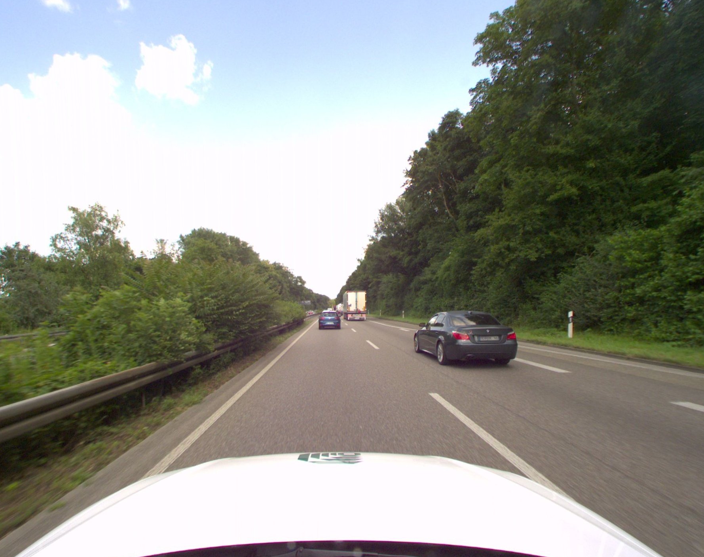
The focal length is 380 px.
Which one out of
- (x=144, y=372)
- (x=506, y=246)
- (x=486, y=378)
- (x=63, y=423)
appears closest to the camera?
(x=63, y=423)

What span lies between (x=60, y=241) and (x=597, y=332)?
4041 centimetres

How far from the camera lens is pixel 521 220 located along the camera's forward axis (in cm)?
2126

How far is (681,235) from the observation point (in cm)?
1327

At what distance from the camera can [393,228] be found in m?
57.7

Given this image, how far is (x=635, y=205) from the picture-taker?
1912cm

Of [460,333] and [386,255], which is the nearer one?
[460,333]

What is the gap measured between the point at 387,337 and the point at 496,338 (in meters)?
11.8

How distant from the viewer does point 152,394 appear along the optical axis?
615 cm

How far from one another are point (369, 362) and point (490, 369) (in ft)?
10.4

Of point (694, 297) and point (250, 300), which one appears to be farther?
point (694, 297)

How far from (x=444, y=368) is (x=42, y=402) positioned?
27.2 ft

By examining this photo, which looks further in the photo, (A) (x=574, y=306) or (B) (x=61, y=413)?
(A) (x=574, y=306)

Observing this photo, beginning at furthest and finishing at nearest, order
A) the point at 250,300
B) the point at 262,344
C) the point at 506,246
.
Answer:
the point at 506,246
the point at 262,344
the point at 250,300

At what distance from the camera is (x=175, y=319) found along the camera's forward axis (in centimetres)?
664

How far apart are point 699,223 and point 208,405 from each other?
1457 cm

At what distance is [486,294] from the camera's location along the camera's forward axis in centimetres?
2930

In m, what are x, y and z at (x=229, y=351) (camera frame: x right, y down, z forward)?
(-3.42, 2.01, 10.26)

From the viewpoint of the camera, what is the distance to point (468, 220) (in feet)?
116

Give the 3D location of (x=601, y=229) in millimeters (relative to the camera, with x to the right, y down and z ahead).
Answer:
(12815, -2415, 21181)

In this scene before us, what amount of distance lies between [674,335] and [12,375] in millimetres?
15919

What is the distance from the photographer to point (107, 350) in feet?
21.2

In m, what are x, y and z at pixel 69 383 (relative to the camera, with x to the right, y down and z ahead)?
(-3.39, 1.23, 4.26)
